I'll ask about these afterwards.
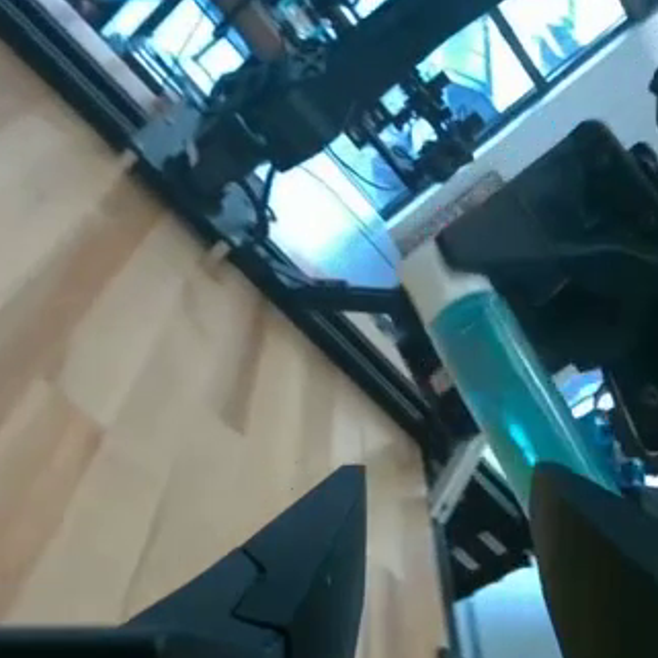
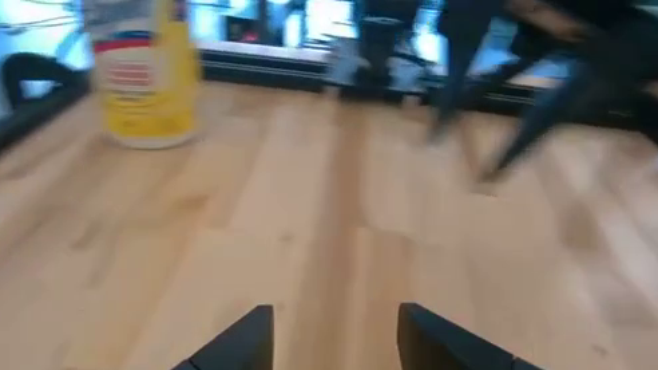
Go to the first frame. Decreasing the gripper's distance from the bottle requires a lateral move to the right.
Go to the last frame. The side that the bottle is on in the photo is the left.
